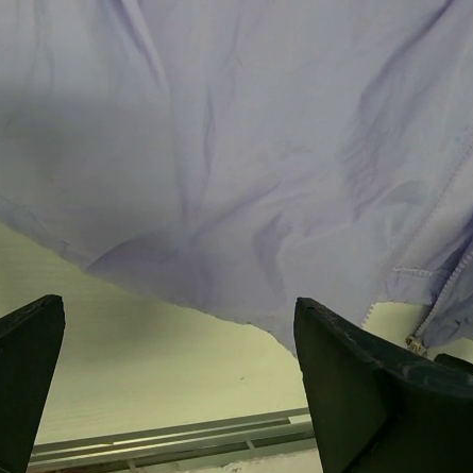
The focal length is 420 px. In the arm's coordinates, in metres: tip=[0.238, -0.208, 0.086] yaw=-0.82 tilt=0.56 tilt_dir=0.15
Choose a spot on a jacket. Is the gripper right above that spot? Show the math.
Jacket: at (210, 138)
Where the gripper would land: (134, 235)
Offset right in the image ≈ 0.040 m
Offset up in the image ≈ 0.046 m
Image right, in the arm's axes = (cos(yaw), sin(yaw)) = (cos(-0.82), sin(-0.82)) = (0.682, -0.731)
Image up, in the arm's axes = (-sin(yaw), cos(yaw)) = (0.731, 0.682)
Move = offset right · image right + offset up · image up = 0.040 · (0.682, -0.731) + 0.046 · (0.731, 0.682) = (0.061, 0.002) m
New position = tip + move = (0.238, -0.208) + (0.061, 0.002) = (0.299, -0.206) m
Distance to move = √(0.061² + 0.002²) = 0.061 m
Lined up (within 0.02 m)? 0.061 ≥ 0.02, so no
